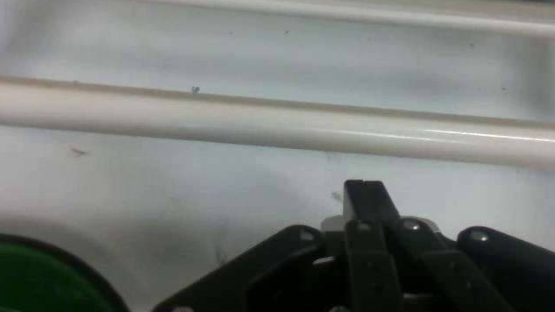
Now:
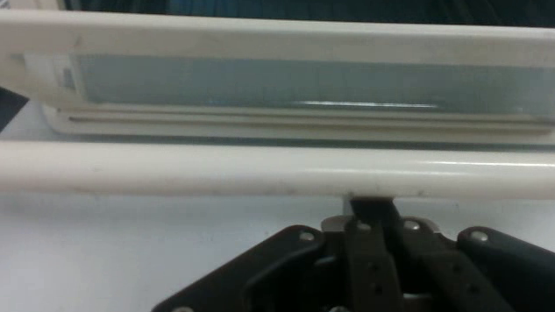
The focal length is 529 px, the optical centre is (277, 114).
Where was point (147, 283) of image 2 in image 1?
[163, 65]
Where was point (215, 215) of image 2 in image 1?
[231, 14]
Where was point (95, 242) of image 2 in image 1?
[110, 25]
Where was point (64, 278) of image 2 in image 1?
[80, 53]
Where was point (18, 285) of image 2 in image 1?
[35, 54]
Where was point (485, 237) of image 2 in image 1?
on the gripper
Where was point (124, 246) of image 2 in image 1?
[140, 32]
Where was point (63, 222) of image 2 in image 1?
[78, 5]
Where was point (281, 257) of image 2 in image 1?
on the gripper
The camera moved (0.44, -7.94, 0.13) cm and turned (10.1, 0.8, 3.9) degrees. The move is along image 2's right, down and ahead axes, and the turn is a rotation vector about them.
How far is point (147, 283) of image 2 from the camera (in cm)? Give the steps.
Same point in image 1: (163, 65)
Lens distortion: small
With the camera's turn undone = (163, 65) rotated by (-10.1, -0.8, -3.9) degrees = (155, 167)
Disparity in y = 167 - 283 = -116 px
Pixels from centre = 167 - 114 = 53 px
Depth = (focal length * move down - pixels from centre * move ahead) / disparity = (529 * (-7.94) - 53 * 0.13) / (-116) = (-4200.26 - 6.89) / (-116) = -4207.15 / (-116) = 36.3 cm
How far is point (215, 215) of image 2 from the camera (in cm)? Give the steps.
Same point in image 1: (231, 14)
Lens distortion: small
With the camera's turn undone = (231, 14) rotated by (-10.1, -0.8, -3.9) degrees = (221, 112)
Disparity in y = 112 - 215 = -103 px
Pixels from centre = 112 - 114 = -2 px
Depth = (focal length * move down - pixels from centre * move ahead) / disparity = (529 * (-7.94) - (-2) * 0.13) / (-103) = (-4200.26 - (-0.26)) / (-103) = -4200 / (-103) = 40.8 cm
